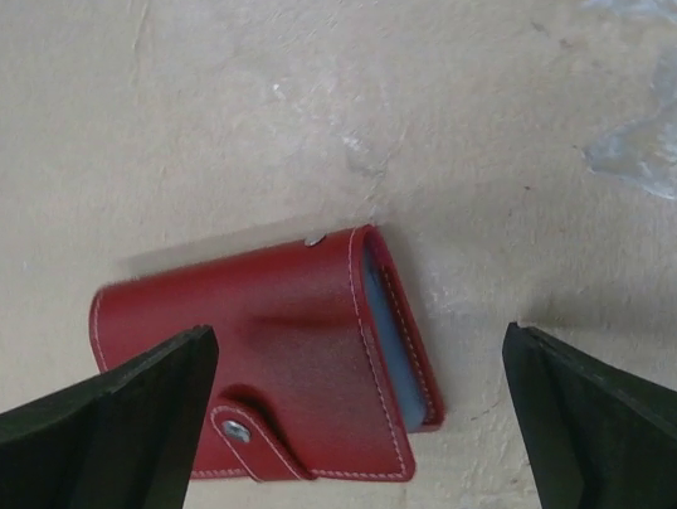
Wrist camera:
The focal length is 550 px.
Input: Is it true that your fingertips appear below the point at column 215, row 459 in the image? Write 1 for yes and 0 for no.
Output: 0
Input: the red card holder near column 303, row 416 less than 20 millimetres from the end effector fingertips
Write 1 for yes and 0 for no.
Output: 0
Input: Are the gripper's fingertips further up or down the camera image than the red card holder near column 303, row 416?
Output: up
